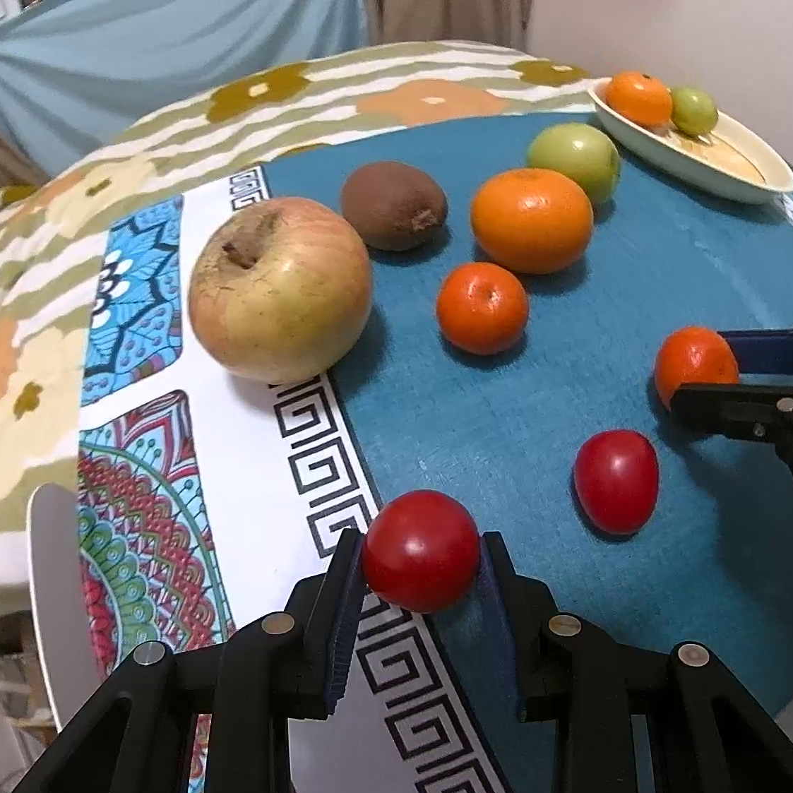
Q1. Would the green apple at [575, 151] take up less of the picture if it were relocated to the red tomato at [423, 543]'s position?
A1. no

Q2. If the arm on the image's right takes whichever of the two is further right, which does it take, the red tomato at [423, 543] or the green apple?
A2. the green apple

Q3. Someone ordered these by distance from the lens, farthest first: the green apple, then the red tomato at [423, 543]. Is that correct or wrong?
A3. correct

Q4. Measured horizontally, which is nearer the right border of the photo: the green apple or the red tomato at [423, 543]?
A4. the green apple

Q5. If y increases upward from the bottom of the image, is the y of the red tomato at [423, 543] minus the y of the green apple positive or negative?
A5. negative

